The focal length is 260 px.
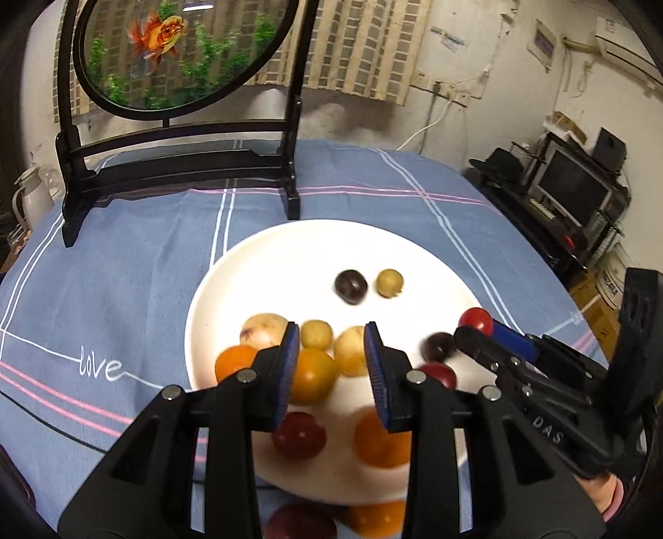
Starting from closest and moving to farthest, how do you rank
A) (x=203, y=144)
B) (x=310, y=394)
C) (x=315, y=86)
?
(x=310, y=394)
(x=203, y=144)
(x=315, y=86)

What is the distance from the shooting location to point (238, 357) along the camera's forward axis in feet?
0.42

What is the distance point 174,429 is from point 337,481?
118mm

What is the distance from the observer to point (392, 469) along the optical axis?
11.7 cm

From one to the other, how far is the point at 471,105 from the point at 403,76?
19.20 inches

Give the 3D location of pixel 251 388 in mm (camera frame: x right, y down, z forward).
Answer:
(-25, 40, 71)

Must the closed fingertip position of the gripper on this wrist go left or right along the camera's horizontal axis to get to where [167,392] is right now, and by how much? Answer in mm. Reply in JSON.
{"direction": "left", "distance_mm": 52}

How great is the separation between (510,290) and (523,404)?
0.25 metres

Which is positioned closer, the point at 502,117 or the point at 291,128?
the point at 291,128

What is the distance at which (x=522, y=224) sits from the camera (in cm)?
85.6

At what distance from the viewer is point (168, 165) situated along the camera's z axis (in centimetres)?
27.9

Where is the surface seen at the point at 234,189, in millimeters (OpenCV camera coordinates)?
(-143, -110, 348)

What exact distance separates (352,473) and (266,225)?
10.61 inches

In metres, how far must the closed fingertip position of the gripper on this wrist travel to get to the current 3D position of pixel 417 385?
0.07

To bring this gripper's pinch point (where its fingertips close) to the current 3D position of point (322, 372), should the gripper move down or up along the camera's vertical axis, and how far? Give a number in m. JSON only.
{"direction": "down", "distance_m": 0.031}

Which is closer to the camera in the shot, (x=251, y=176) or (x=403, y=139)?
(x=251, y=176)

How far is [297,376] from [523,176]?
132.2cm

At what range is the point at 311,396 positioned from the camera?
137mm

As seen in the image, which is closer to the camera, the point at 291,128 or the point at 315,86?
the point at 291,128

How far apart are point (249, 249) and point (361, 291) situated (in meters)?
0.11

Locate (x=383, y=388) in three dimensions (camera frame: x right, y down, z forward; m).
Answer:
(0.017, 0.040, 0.074)

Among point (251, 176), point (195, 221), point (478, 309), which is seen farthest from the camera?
point (251, 176)

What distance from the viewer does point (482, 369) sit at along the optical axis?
0.18 meters

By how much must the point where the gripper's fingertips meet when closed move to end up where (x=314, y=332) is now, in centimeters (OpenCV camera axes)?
(-1.2, 1.4, 4.6)

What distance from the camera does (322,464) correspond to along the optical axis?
124mm

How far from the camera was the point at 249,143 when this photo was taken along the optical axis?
46.3cm

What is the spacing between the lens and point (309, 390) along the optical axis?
0.450ft
